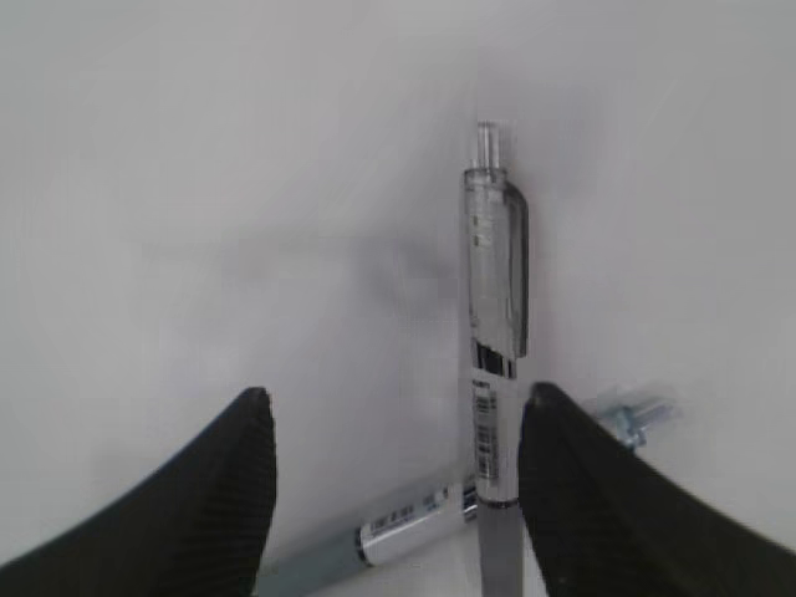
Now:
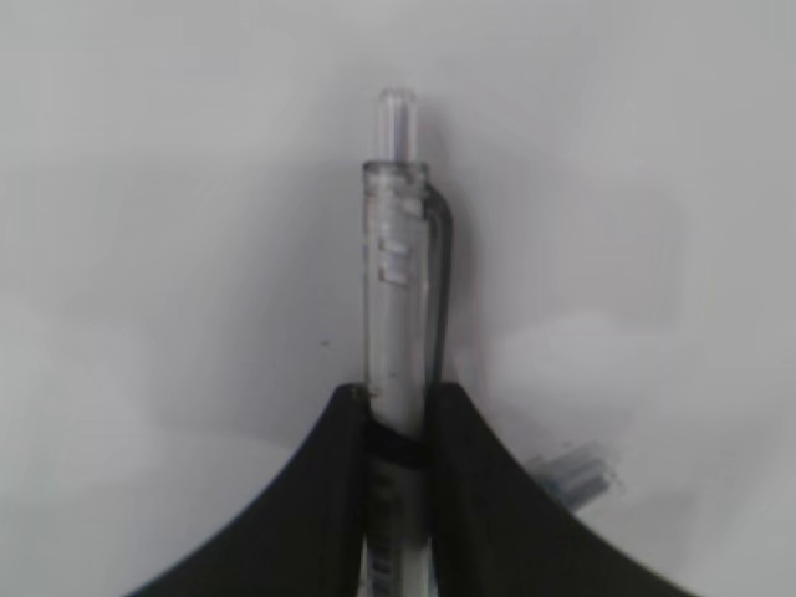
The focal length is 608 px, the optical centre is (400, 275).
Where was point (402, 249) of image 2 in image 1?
[489, 224]
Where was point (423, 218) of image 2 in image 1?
[503, 203]
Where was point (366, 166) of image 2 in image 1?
[466, 172]
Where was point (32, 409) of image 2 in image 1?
[244, 349]
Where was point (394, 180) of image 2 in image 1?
[484, 180]
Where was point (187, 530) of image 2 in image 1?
[343, 438]
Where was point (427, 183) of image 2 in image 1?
[506, 180]
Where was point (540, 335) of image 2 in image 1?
[592, 287]
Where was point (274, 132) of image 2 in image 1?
[405, 154]
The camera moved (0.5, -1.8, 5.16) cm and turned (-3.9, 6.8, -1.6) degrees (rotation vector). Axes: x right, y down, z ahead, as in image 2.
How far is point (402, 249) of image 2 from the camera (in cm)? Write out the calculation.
Match in image 1: (489, 224)
Lens distortion: small
With the camera's turn undone = (489, 224) rotated by (3.9, -6.8, 1.6) degrees = (419, 184)
Disparity in y = 184 - 249 = -65 px
Pixels from centre = 184 - 275 = -91 px
Depth = (focal length * move down - pixels from centre * move ahead) / disparity = (608 * (-1.8) - (-91) * 5.16) / (-65) = (-1094.4 - (-469.56)) / (-65) = -624.84 / (-65) = 9.6 cm
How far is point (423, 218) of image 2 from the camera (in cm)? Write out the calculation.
Match in image 1: (503, 203)
Lens distortion: small
With the camera's turn undone = (503, 203) rotated by (3.9, -6.8, 1.6) degrees = (433, 164)
Disparity in y = 164 - 218 = -54 px
Pixels from centre = 164 - 275 = -111 px
Depth = (focal length * move down - pixels from centre * move ahead) / disparity = (608 * (-1.8) - (-111) * 5.16) / (-54) = (-1094.4 - (-572.76)) / (-54) = -521.64 / (-54) = 9.7 cm
